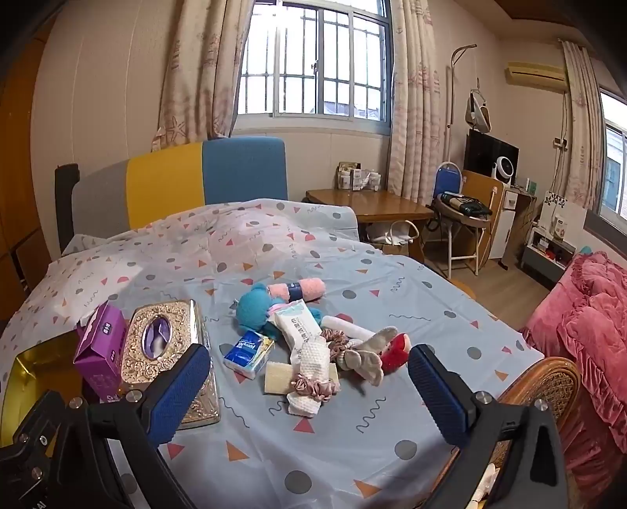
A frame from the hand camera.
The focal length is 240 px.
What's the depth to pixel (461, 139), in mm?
roughly 1548 mm
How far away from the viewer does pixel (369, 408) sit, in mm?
roughly 293 mm
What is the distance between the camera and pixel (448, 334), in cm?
roughly 41.3 cm
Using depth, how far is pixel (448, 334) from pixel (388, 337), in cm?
roughly 19.8 cm
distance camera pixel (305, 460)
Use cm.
roughly 22.6 cm
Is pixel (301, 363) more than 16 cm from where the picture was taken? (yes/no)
yes
